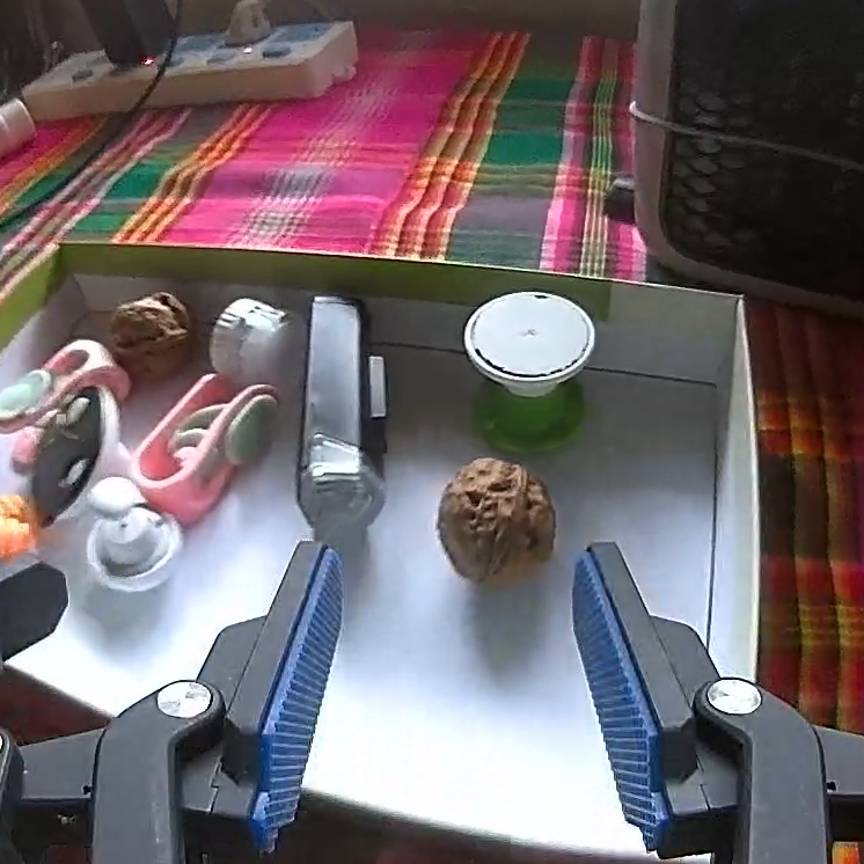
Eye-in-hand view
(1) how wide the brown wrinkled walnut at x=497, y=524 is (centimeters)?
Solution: Approx. 2.7 cm
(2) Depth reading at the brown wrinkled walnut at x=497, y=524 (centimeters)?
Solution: Approx. 15.7 cm
